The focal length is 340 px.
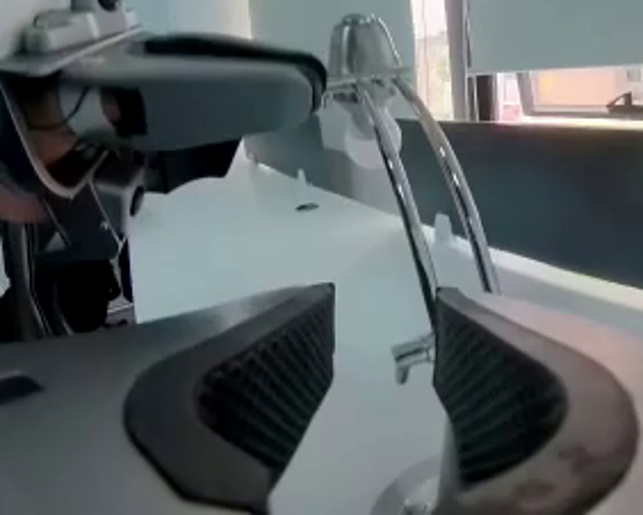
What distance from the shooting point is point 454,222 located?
2.188 feet

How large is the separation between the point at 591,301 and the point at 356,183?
0.841m

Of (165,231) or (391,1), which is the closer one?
(391,1)

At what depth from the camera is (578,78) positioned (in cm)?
73.7

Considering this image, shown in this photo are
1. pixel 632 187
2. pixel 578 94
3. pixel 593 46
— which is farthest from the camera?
pixel 578 94

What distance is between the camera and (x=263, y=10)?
1.436 metres

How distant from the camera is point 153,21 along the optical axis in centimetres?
147.0

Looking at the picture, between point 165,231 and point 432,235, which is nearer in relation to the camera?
point 432,235

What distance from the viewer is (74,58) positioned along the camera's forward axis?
0.117 m

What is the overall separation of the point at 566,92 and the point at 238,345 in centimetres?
114.5

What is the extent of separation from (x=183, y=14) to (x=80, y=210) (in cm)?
191.7

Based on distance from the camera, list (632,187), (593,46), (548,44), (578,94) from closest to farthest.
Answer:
(632,187) → (593,46) → (548,44) → (578,94)

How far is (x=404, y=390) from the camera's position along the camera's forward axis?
0.417m

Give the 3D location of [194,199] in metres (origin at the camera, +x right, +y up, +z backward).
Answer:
(-0.449, 0.185, -1.218)

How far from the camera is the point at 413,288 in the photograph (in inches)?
23.42

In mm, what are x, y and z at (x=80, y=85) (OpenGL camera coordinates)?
(-96, 57, -113)

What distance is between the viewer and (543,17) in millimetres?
507

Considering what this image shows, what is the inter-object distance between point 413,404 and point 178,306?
44.1 centimetres

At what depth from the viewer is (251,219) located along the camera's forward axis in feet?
3.240

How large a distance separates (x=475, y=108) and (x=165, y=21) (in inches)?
65.53

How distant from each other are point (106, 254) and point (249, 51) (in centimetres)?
13.2

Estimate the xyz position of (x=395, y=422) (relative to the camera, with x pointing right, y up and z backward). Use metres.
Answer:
(0.073, -0.182, -0.381)

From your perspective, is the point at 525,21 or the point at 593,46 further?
the point at 525,21
